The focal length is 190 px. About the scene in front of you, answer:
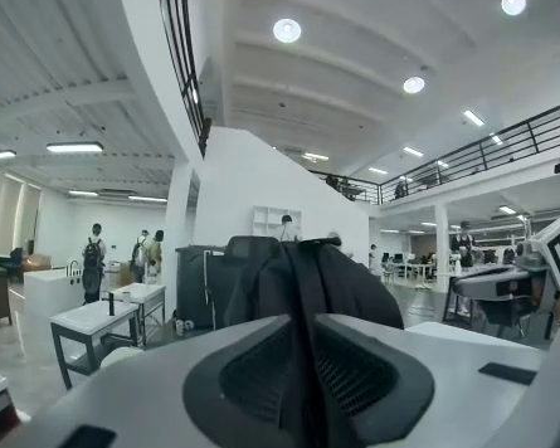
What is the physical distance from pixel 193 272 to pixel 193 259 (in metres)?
0.152

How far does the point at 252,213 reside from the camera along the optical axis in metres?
3.772

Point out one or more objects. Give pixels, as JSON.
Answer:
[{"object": "black strap", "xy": [307, 307]}]

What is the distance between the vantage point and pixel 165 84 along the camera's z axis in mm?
1478

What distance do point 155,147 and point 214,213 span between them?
1563 mm

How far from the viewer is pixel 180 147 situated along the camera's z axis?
2.339 meters

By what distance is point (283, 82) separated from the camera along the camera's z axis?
4.928 metres

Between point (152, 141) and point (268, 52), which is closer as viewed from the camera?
point (152, 141)

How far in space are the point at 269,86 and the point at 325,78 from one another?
1.693m

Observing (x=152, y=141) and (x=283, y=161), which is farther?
(x=283, y=161)

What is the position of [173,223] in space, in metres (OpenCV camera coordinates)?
(-1.544, -0.009, 2.586)

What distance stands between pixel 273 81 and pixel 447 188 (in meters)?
5.682

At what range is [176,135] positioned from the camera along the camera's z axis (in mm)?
2083

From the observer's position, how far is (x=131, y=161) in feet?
10.016

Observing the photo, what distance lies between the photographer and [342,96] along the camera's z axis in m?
5.117

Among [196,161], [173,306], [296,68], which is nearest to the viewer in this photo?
[173,306]

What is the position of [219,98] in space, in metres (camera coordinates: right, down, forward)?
(-1.677, -3.354, 4.511)

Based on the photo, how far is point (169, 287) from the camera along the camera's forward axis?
2.357 m
